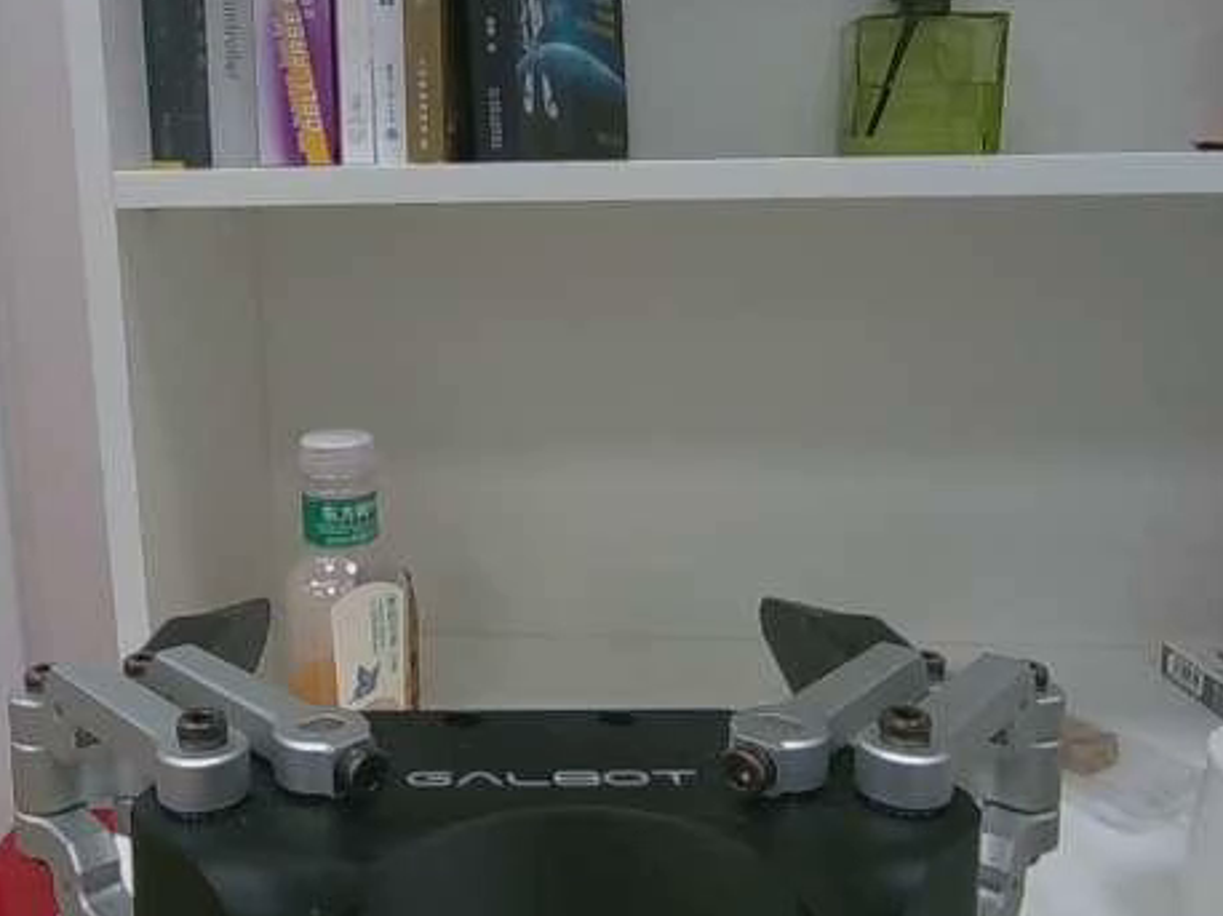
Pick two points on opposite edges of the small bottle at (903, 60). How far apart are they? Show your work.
Actual size ≈ 9.5 cm
Edges: (847, 57), (1004, 66)
Size in the image = √((1004 - 847)² + (66 - 57)²) = 157 px
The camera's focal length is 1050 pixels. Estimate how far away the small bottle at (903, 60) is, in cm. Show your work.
Distance from the camera = focal length · actual size / size in the image = 1050 · 9.5 / 157 = 63.5 cm
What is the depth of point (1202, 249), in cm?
69.1
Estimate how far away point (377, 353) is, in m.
0.759
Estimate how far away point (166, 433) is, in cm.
57.3
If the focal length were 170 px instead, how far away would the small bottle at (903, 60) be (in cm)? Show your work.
Distance from the camera = focal length · actual size / size in the image = 170 · 9.5 / 157 = 10.3 cm
